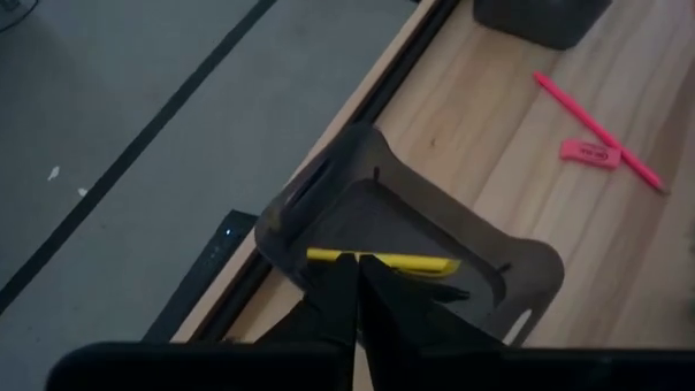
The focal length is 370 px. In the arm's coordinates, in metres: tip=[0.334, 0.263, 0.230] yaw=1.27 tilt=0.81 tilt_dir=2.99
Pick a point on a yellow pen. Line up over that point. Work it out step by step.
Yellow pen: pixel (427, 266)
Where the gripper would land: (383, 350)
Error right in the picture ≈ 0.043 m
Error up in the picture ≈ 0.067 m
Picture right, in the arm's axes = (cos(yaw), sin(yaw)) = (cos(1.27), sin(1.27)) = (0.296, 0.955)
Picture up, in the arm's axes = (-sin(yaw), cos(yaw)) = (-0.955, 0.296)
Move = error right · picture right + error up · picture up = 0.043 · (0.296, 0.955) + 0.067 · (-0.955, 0.296) = (-0.051, 0.061) m
Target = tip + move = (0.334, 0.263) + (-0.051, 0.061) = (0.283, 0.324) m
Length of the move = √((-0.051)² + 0.061²) = 0.080 m
Lined up already (within 0.02 m)? 0.080 ≥ 0.02, so no
